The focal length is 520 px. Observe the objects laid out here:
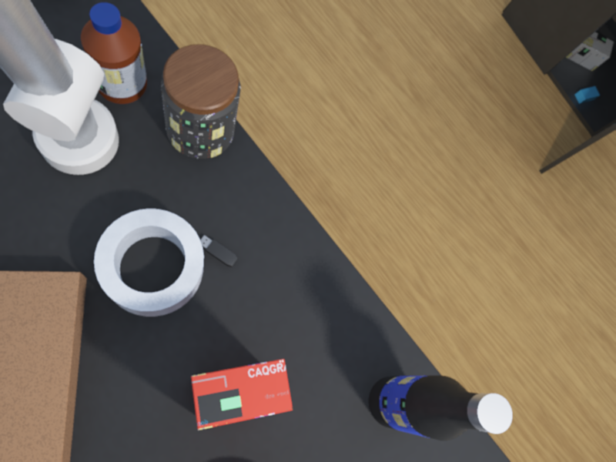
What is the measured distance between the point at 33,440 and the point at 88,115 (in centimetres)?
33.7

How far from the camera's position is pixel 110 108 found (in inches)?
25.99

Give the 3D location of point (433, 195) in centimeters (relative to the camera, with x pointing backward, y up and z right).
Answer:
(-151.2, 10.4, 36.3)

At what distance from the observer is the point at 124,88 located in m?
0.632

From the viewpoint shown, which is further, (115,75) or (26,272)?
(115,75)

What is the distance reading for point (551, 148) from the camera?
164.4cm

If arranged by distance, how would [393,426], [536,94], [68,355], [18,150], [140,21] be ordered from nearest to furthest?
[68,355], [393,426], [18,150], [140,21], [536,94]

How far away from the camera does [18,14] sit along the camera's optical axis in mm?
410

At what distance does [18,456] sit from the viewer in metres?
0.505

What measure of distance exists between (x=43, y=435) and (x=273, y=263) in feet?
0.995

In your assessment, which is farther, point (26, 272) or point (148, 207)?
point (148, 207)

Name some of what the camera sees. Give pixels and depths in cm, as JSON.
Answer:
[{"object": "plug", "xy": [219, 251], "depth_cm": 63.0}, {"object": "jar", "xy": [200, 100], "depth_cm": 54.8}, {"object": "bottle", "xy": [436, 407], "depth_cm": 47.3}, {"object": "box", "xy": [241, 393], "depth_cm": 44.1}]

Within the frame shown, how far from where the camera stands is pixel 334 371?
0.628m

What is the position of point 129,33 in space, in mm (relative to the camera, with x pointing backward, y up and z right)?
(-578, 219, -198)

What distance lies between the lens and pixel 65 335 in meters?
0.543

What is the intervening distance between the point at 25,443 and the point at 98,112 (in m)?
0.366

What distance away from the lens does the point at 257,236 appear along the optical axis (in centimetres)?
65.4

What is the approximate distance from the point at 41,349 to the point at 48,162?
0.732ft
